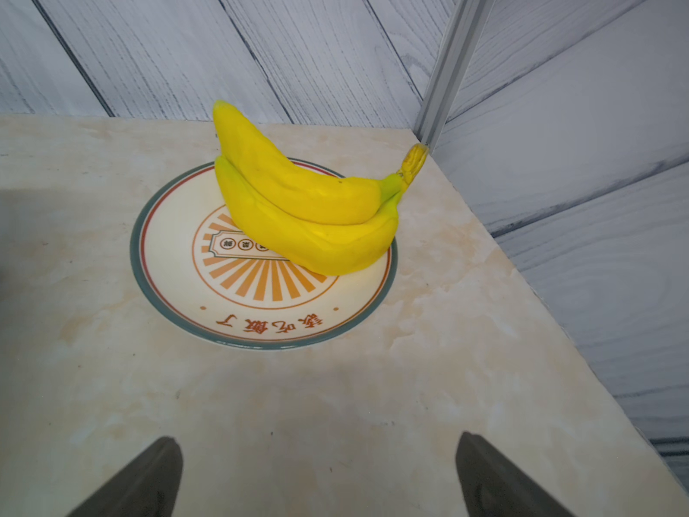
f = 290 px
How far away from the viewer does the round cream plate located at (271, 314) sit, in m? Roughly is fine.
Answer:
0.19m.
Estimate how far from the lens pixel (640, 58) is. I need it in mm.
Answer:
273mm.
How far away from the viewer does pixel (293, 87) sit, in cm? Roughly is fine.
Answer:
39cm.
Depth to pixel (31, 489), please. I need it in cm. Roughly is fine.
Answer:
11cm.
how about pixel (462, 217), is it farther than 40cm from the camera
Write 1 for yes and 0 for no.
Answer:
0
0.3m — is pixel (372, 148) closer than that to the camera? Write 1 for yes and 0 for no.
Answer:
0
